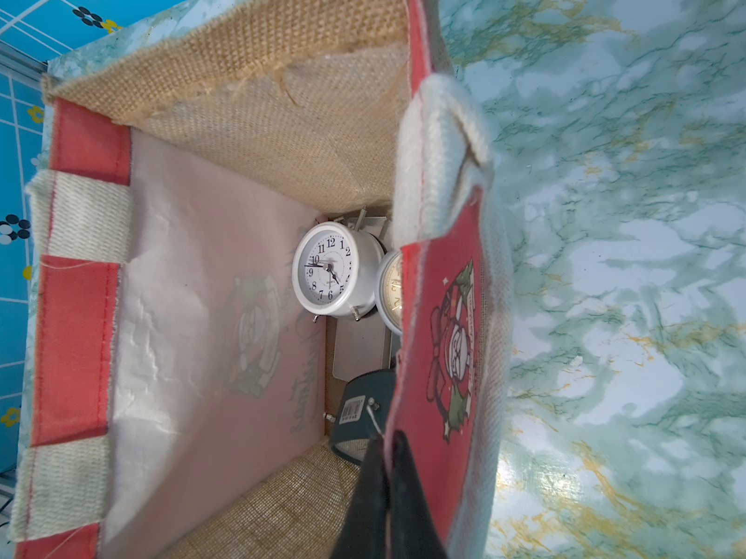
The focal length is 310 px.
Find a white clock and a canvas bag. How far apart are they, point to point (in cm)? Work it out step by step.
White clock: pixel (337, 259), depth: about 29.2 cm
Canvas bag: pixel (253, 138), depth: about 18.4 cm
Offset across the image: about 7.2 cm
Depth offset = 29.2 - 18.4 = 10.8 cm
Total distance = sqrt(offset across the image^2 + depth offset^2) = sqrt(7.2^2 + 10.8^2) = 13.0 cm
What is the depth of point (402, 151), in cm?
8.6
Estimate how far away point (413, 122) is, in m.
0.08
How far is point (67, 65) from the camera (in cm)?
55.0
